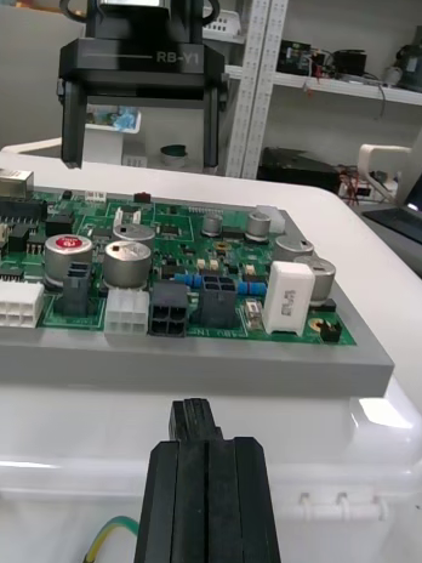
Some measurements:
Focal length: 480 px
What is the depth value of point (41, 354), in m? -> 0.158 metres.
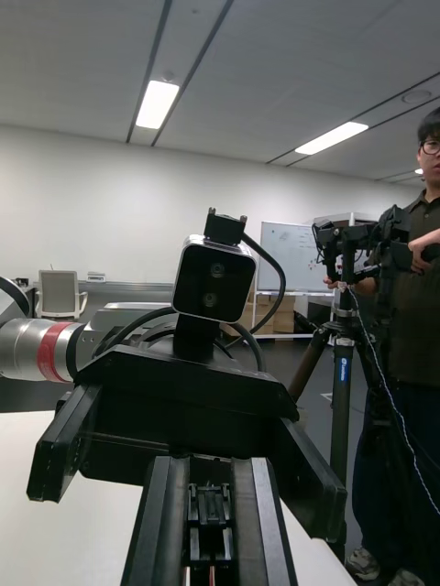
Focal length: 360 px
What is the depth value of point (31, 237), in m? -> 4.487 metres.
